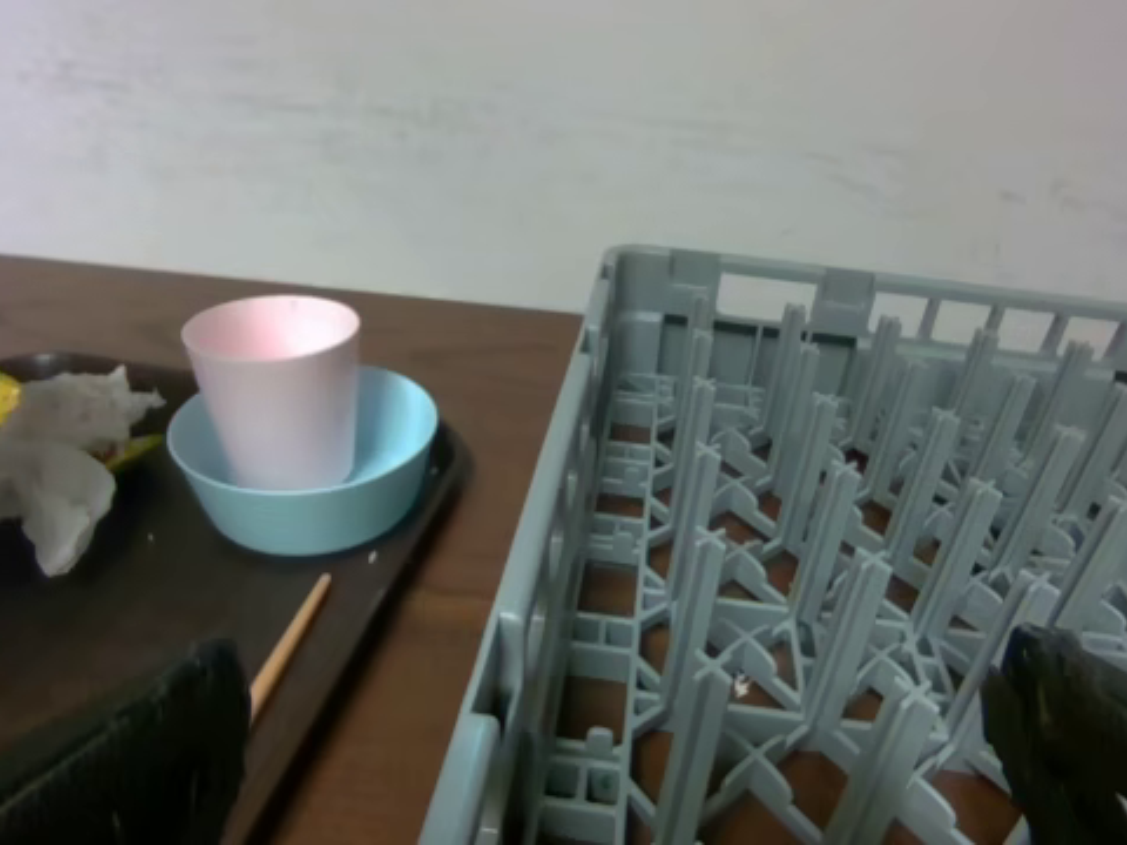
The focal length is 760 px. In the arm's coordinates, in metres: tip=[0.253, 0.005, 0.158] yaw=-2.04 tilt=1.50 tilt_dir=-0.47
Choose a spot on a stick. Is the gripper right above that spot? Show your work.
Stick: at (280, 653)
Going straight down, the gripper lands: below the image
Gap right in the image ≈ -0.114 m
Gap up in the image ≈ 0.142 m
Image right, in the arm's axes = (cos(yaw), sin(yaw)) = (cos(-2.04), sin(-2.04)) = (-0.452, -0.892)
Image up, in the arm's axes = (-sin(yaw), cos(yaw)) = (0.892, -0.452)
Move = gap right · image right + gap up · image up = -0.114 · (-0.452, -0.892) + 0.142 · (0.892, -0.452) = (0.178, 0.038) m
Goal = tip + move = (0.253, 0.005) + (0.178, 0.038) = (0.431, 0.043) m
Distance to move = √(0.178² + 0.038²) = 0.182 m
Lined up (within 0.02 m)? 0.182 ≥ 0.02, so no
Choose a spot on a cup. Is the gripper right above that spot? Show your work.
Cup: at (266, 411)
Going straight down, the gripper lands: below the image
Gap right in the image ≈ -0.140 m
Gap up in the image ≈ 0.217 m
Image right, in the arm's axes = (cos(yaw), sin(yaw)) = (cos(-2.04), sin(-2.04)) = (-0.452, -0.892)
Image up, in the arm's axes = (-sin(yaw), cos(yaw)) = (0.892, -0.452)
Move = gap right · image right + gap up · image up = -0.140 · (-0.452, -0.892) + 0.217 · (0.892, -0.452) = (0.257, 0.027) m
Goal = tip + move = (0.253, 0.005) + (0.257, 0.027) = (0.510, 0.032) m
Distance to move = √(0.257² + 0.027²) = 0.258 m
Lined up (within 0.02 m)? 0.258 ≥ 0.02, so no
